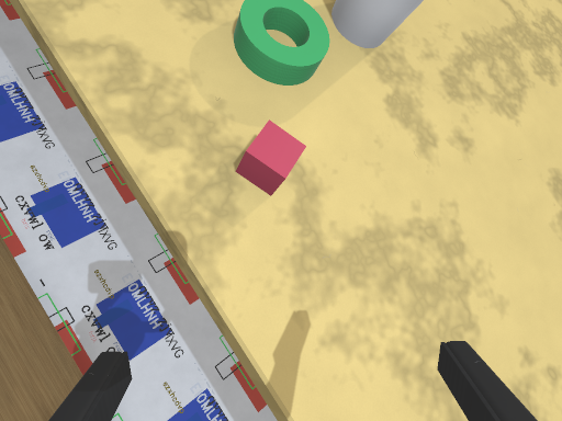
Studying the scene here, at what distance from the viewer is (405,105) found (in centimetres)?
27.3

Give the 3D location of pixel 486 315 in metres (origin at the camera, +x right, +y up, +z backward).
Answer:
(0.133, -0.068, -0.233)

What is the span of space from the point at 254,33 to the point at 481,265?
21.3cm

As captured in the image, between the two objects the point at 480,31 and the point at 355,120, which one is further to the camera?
the point at 480,31

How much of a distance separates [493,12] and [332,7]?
194 mm

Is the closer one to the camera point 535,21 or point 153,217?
point 153,217

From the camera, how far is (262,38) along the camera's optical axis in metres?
0.222

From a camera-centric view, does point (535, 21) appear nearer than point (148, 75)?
No

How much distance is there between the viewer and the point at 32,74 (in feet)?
2.873

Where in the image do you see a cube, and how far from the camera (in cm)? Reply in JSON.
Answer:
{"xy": [270, 158], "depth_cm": 18.8}

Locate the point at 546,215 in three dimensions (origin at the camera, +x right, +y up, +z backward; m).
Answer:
(0.210, -0.004, -0.285)

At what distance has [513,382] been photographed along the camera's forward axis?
223mm

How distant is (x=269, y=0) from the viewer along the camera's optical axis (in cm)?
23.5

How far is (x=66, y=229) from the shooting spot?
2.583 feet

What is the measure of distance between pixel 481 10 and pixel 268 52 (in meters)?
0.266

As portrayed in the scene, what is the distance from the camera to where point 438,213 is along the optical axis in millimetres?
248

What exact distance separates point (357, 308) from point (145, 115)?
16.0cm

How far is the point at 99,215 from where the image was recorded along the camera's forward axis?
2.688ft
